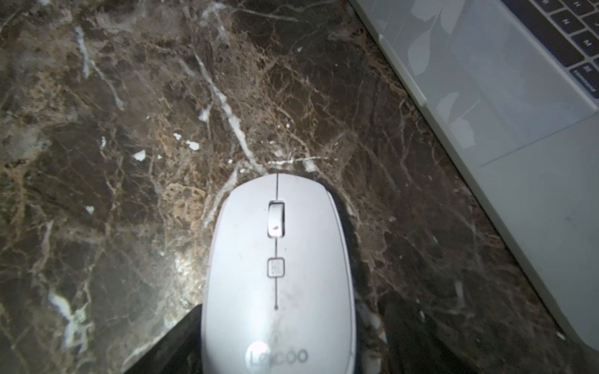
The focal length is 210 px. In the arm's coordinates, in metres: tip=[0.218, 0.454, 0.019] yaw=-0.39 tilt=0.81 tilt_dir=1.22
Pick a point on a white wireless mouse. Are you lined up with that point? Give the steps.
White wireless mouse: at (279, 309)
Where the gripper would land if lowered vertically: (298, 311)
Gap right in the picture ≈ -0.006 m
Gap up in the picture ≈ 0.004 m
Picture right, in the arm's axes = (cos(yaw), sin(yaw)) = (cos(-0.39), sin(-0.39)) = (0.925, -0.380)
Picture up, in the arm's axes = (-sin(yaw), cos(yaw)) = (0.380, 0.925)
Move = gap right * picture right + gap up * picture up = -0.006 * (0.925, -0.380) + 0.004 * (0.380, 0.925) = (-0.004, 0.006) m
New position = tip + move = (0.218, 0.454) + (-0.004, 0.006) = (0.214, 0.460) m
Length of the move = sqrt((-0.004)^2 + 0.006^2) = 0.007 m
Lined up (within 0.02 m)? 0.007 < 0.02, so yes
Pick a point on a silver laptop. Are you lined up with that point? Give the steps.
Silver laptop: at (496, 64)
Where the gripper would land if lowered vertically: (298, 311)
Gap right in the picture ≈ 0.120 m
Gap up in the picture ≈ 0.131 m
Picture right, in the arm's axes = (cos(yaw), sin(yaw)) = (cos(-0.39), sin(-0.39)) = (0.925, -0.380)
Picture up, in the arm's axes = (-sin(yaw), cos(yaw)) = (0.380, 0.925)
Move = gap right * picture right + gap up * picture up = 0.120 * (0.925, -0.380) + 0.131 * (0.380, 0.925) = (0.161, 0.076) m
New position = tip + move = (0.218, 0.454) + (0.161, 0.076) = (0.379, 0.530) m
Length of the move = sqrt(0.161^2 + 0.076^2) = 0.178 m
Lined up (within 0.02 m)? 0.178 >= 0.02, so no
